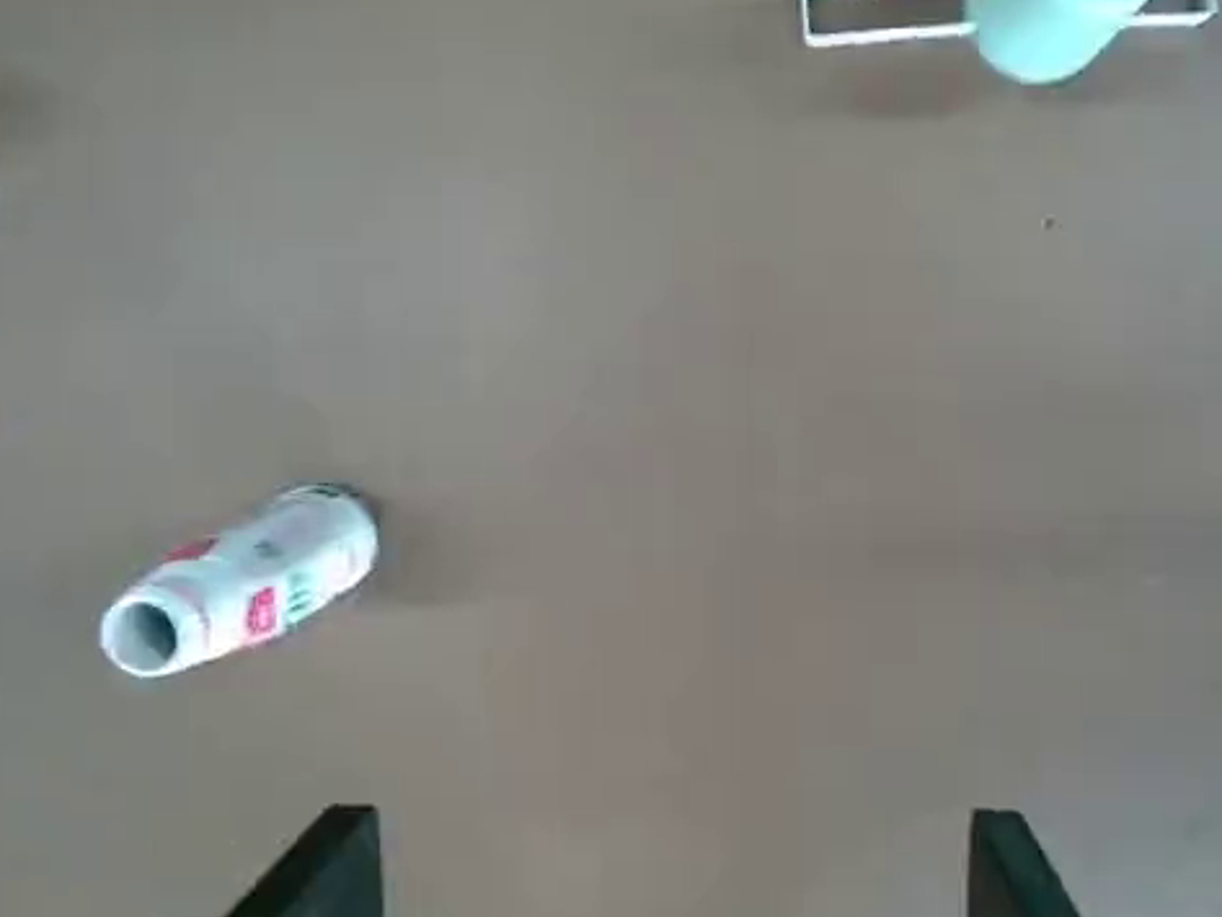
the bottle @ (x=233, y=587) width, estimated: 5.6cm.
